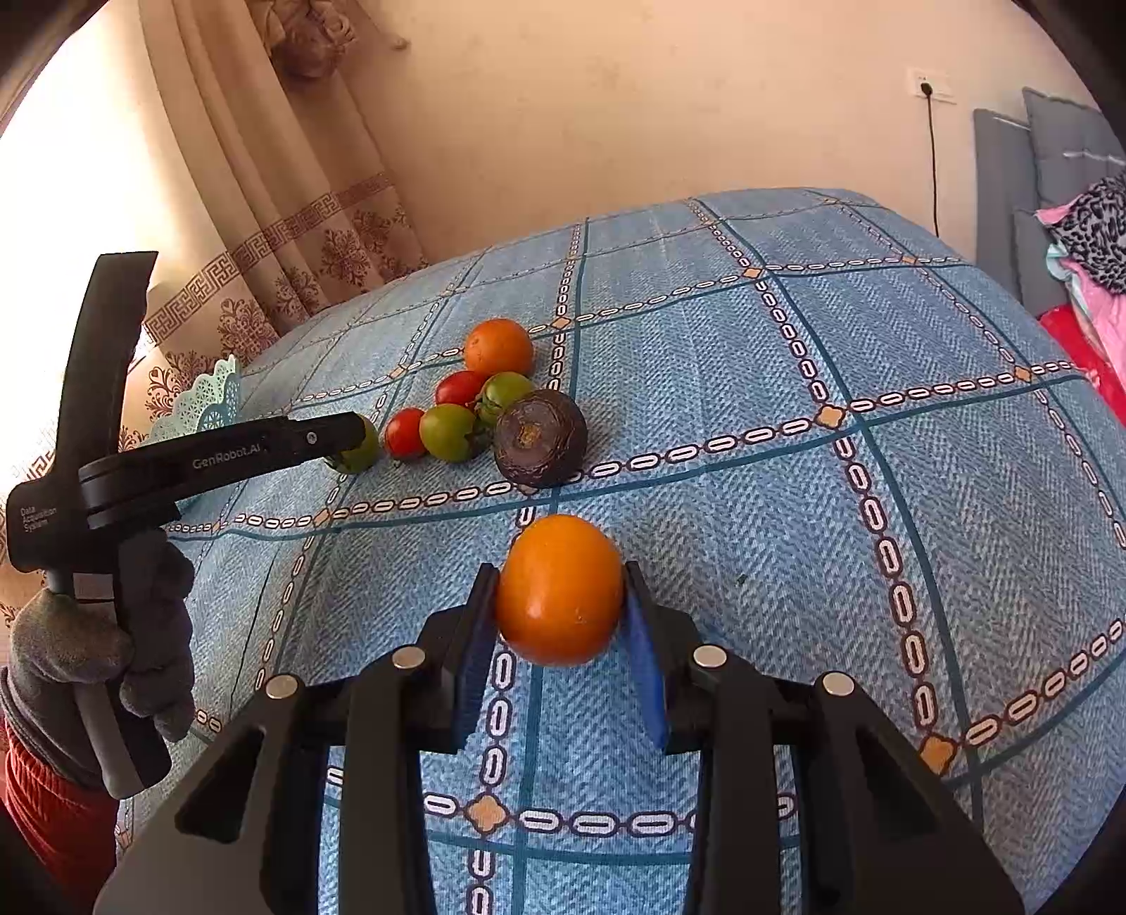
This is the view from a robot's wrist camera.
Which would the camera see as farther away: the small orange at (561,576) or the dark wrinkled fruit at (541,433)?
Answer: dark wrinkled fruit
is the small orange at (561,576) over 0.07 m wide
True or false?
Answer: false
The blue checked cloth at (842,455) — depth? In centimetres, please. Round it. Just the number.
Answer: 14
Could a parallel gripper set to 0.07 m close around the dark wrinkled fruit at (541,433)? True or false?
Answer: true
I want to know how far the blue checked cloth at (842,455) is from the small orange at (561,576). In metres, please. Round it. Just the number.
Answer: 0.11
